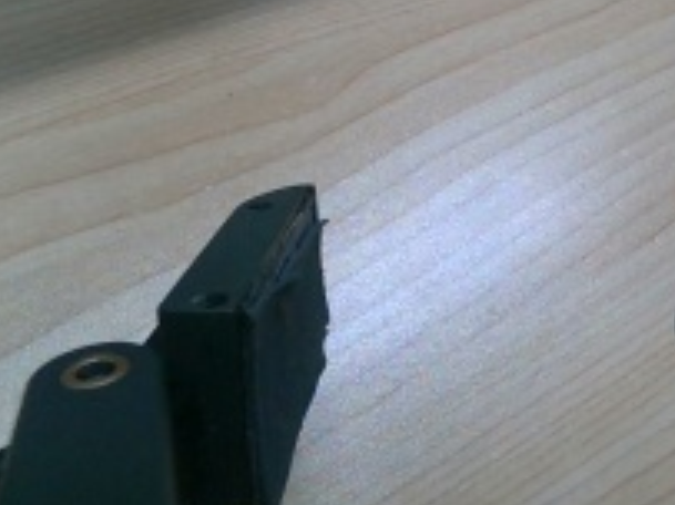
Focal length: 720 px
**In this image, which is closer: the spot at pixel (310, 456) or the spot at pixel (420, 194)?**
spot at pixel (310, 456)

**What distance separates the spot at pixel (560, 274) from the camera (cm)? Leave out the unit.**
16.2

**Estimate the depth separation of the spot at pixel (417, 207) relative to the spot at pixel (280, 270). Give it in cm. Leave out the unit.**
7.8

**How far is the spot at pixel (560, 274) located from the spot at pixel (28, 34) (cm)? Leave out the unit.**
13.2

